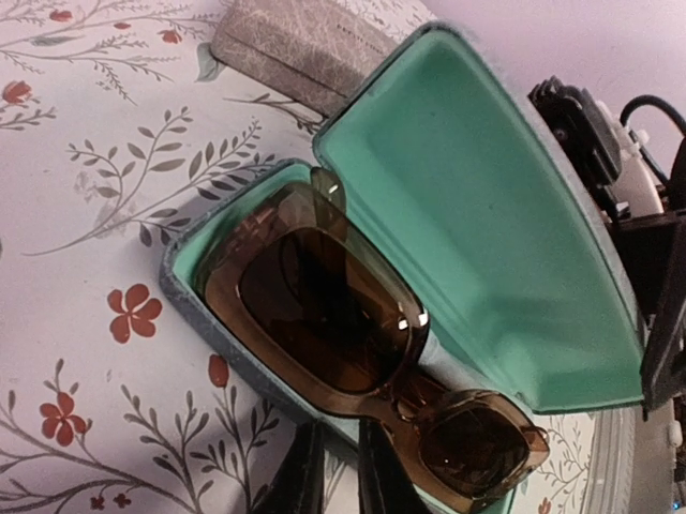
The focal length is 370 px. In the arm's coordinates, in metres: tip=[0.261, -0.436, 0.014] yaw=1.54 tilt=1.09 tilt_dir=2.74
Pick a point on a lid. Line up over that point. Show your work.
Lid: pixel (461, 186)
Where the gripper would land: (340, 436)
Offset right in the image ≈ 0.021 m
Offset up in the image ≈ 0.073 m
Image right, in the arm's axes = (cos(yaw), sin(yaw)) = (cos(1.54), sin(1.54)) = (0.031, 1.000)
Image up, in the arm's axes = (-sin(yaw), cos(yaw)) = (-1.000, 0.031)
Move = offset right × image right + offset up × image up = 0.021 × (0.031, 1.000) + 0.073 × (-1.000, 0.031) = (-0.072, 0.023) m
New position = tip + move = (0.261, -0.436) + (-0.072, 0.023) = (0.189, -0.413) m
Distance to move = √((-0.072)² + 0.023²) = 0.076 m
Lined up before moving (within 0.02 m)? 0.076 ≥ 0.02, so no
